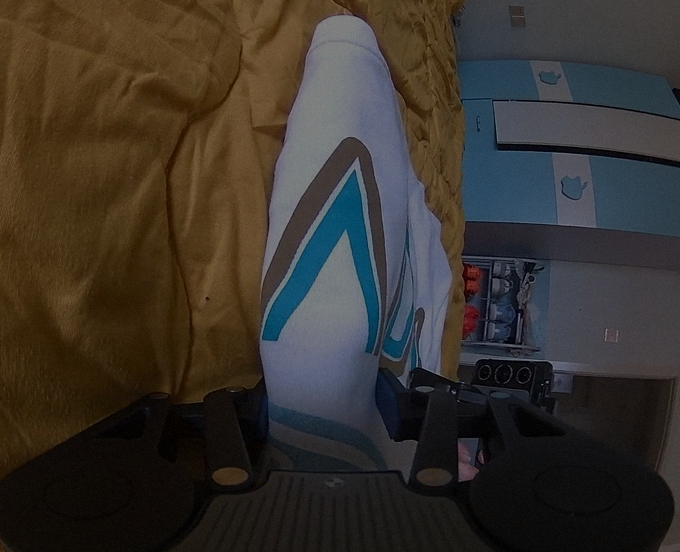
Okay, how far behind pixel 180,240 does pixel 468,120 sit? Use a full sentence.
Relative to the camera, pixel 468,120 is deeper than pixel 180,240 by 1.62 meters.
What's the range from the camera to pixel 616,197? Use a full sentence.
Along the camera's viewing axis, pixel 616,197 is 1.28 meters out.
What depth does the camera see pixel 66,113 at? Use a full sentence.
As far as I can tell, pixel 66,113 is 0.05 meters from the camera.
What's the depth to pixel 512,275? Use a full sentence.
Measured from the camera, pixel 512,275 is 1.75 meters away.
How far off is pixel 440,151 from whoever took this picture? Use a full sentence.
The range from the camera to pixel 440,151 is 0.47 meters.
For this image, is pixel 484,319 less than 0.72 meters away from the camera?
No
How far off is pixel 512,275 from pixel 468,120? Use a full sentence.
Going straight from pixel 468,120 to pixel 512,275 covers 0.88 meters.
